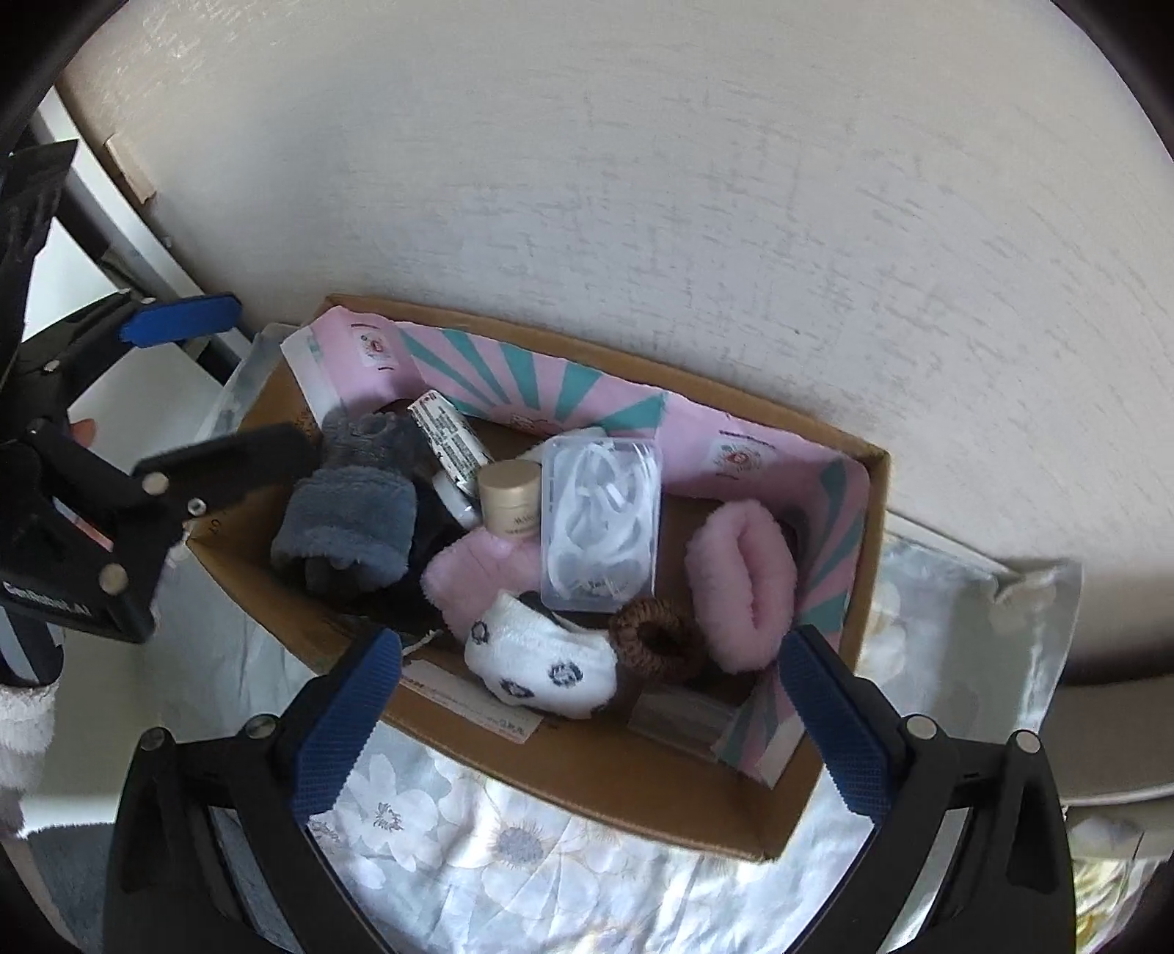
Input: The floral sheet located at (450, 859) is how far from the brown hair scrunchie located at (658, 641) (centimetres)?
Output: roughly 19.0 cm
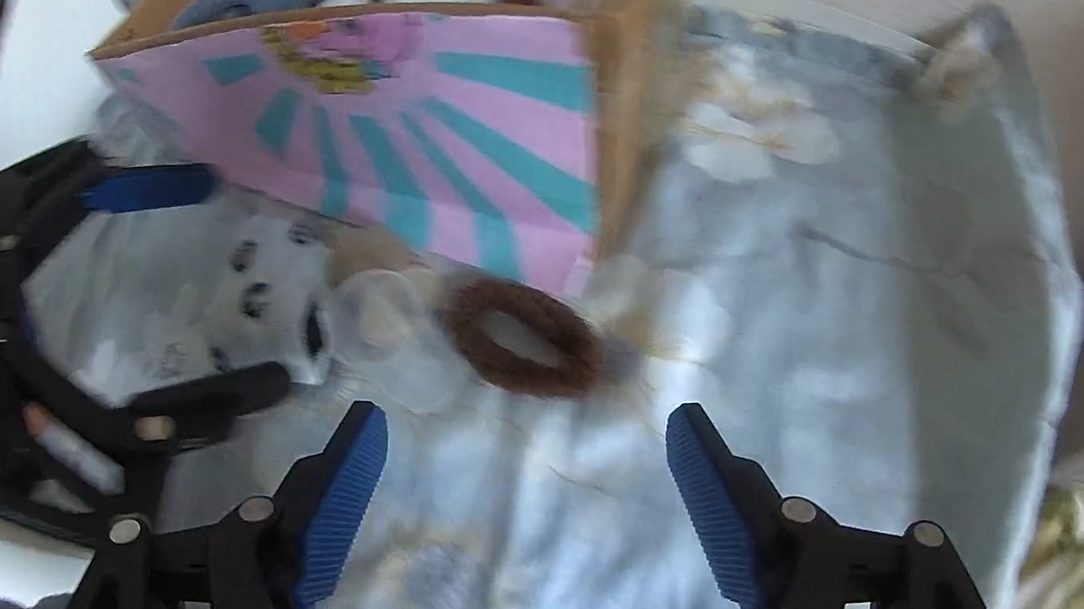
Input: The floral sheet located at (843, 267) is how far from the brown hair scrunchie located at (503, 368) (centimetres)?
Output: roughly 13.3 cm
